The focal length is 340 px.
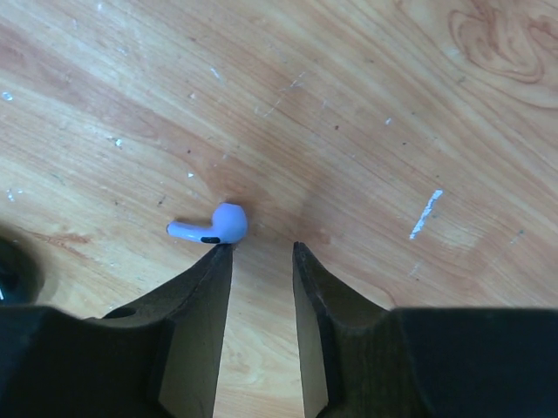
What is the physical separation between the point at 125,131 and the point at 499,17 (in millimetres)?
143

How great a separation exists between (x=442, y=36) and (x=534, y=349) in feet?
0.40

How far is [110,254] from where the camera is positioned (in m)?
0.15

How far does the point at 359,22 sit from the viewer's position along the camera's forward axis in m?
0.12

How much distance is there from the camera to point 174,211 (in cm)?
14.3

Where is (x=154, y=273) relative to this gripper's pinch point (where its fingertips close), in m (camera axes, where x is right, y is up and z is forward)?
(-0.049, -0.011, 0.006)

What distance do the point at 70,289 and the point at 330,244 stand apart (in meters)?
0.12

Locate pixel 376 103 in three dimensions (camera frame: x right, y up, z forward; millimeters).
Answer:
(38, 40, 130)

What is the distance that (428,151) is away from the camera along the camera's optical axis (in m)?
0.14

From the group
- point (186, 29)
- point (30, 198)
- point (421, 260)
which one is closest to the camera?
point (186, 29)

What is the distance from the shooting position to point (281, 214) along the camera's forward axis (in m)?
0.15

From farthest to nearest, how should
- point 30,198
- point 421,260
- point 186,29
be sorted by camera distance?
1. point 421,260
2. point 30,198
3. point 186,29

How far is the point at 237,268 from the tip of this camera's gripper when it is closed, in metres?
0.02

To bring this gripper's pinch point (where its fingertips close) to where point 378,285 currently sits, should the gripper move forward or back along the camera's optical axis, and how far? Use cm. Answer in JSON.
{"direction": "forward", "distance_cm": 1.9}

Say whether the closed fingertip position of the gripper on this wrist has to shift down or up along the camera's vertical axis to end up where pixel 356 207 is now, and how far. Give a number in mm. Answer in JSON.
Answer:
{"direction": "up", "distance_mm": 19}

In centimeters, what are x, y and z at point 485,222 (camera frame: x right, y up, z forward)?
(9.7, -0.7, 15.7)

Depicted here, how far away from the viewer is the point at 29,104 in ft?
0.40

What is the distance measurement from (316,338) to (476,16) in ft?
0.41

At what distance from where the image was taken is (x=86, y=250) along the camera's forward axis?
0.484 ft

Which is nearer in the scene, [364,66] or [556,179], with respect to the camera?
[364,66]

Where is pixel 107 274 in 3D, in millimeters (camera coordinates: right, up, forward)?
(-77, -31, 154)

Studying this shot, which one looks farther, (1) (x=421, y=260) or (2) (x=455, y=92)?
(1) (x=421, y=260)

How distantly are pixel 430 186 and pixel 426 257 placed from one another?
0.122 feet

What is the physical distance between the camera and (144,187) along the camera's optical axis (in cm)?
13.8

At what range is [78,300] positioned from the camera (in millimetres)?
158

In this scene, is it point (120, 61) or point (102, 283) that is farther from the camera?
point (102, 283)

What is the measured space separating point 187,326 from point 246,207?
0.245 feet
